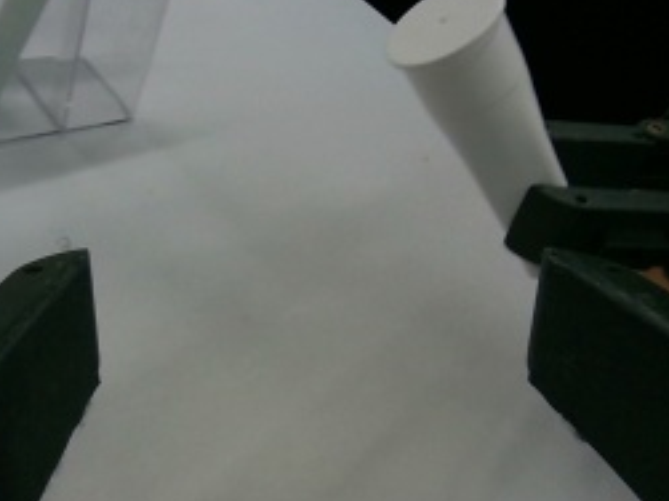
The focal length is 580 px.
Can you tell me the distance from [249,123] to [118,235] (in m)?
0.128

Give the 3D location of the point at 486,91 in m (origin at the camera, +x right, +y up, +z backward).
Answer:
(0.033, 0.035, -0.131)

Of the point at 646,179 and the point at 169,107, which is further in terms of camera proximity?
the point at 169,107

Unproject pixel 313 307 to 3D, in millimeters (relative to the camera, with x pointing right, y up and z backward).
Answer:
(-10, -26, -262)

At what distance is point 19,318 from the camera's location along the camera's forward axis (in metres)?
0.067

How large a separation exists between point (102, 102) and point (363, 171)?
0.524 ft

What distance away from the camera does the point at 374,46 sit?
49.8cm

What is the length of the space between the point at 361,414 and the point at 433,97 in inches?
5.69

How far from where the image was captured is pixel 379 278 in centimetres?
29.8

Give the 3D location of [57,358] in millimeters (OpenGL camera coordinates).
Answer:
(-37, -15, -74)

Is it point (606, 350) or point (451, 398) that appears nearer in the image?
point (606, 350)

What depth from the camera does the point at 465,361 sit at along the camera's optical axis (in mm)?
286

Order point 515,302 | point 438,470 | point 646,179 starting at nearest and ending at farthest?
1. point 646,179
2. point 438,470
3. point 515,302

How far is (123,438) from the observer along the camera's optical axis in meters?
0.184

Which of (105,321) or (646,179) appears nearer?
(646,179)

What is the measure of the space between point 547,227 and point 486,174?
2.2 cm

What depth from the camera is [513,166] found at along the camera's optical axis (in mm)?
149

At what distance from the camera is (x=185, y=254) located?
248mm

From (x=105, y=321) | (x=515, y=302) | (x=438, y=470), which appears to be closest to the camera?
(x=105, y=321)

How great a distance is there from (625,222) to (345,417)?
12.6 centimetres

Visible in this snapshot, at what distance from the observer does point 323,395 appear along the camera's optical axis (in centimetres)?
23.4

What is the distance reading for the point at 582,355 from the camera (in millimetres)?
87

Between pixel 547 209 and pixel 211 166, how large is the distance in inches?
7.37
